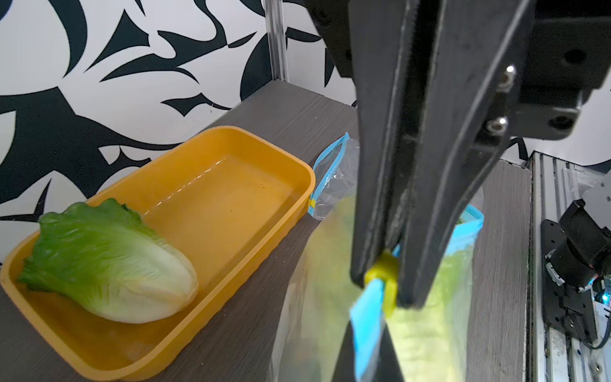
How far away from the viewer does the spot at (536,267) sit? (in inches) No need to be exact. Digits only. 17
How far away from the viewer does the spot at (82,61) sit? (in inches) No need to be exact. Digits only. 20
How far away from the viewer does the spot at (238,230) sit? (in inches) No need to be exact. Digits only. 21
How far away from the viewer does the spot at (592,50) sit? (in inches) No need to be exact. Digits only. 3
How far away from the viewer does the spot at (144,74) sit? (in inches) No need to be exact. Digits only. 23
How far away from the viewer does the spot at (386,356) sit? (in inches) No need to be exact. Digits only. 3
